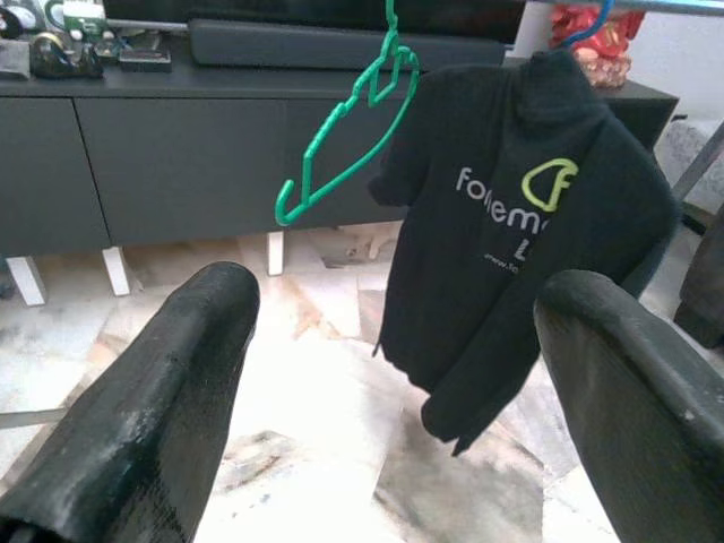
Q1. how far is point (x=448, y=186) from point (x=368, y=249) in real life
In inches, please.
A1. Around 31.7 in.

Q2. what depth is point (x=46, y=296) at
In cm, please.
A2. Somewhere near 111.0 cm.

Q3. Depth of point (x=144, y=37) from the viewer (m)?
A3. It's roughly 0.974 m from the lens.

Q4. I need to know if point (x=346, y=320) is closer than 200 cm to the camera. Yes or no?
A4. yes

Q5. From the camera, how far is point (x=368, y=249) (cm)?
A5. Around 140.2 cm.

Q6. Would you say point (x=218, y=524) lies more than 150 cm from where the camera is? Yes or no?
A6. no

